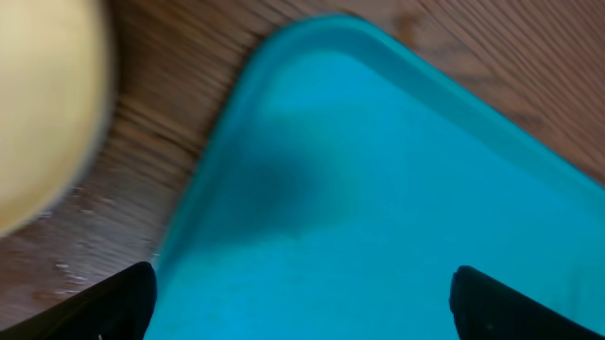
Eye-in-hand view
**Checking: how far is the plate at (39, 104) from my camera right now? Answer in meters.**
Approximately 0.138 meters.

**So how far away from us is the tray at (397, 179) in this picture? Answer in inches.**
Approximately 7.7 inches.

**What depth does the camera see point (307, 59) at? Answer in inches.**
Approximately 6.4 inches.

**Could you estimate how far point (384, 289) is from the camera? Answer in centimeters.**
Approximately 21.6 centimeters.

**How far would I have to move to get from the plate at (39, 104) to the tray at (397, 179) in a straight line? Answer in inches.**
Approximately 7.5 inches.

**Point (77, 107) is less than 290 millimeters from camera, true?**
Yes.

